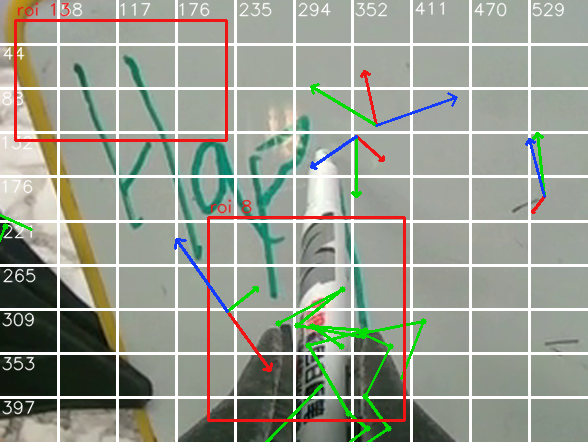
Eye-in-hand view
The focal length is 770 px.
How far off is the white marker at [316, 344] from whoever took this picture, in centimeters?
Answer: 13.6 cm
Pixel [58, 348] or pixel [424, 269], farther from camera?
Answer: pixel [58, 348]
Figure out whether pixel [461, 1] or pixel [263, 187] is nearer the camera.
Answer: pixel [461, 1]
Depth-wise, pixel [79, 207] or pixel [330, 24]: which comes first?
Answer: pixel [330, 24]
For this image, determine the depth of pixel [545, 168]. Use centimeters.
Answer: 19.3 cm
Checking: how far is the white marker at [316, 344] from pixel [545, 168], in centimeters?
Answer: 9.0 cm
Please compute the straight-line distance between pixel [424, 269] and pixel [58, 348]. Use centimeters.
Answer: 13.2 cm
